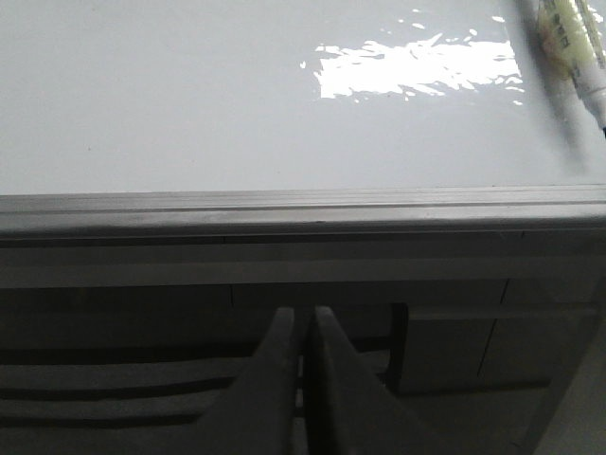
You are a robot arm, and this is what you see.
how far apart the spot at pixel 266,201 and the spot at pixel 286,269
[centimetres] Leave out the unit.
4.8
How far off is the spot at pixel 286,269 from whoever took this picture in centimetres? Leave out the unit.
26.5
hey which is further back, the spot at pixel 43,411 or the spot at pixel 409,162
spot at pixel 43,411
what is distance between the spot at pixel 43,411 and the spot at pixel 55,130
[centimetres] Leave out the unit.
27.5
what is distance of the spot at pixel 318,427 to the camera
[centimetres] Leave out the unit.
8.7
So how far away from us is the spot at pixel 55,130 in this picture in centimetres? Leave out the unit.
24.7
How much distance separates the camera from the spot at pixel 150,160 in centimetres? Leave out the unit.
24.5
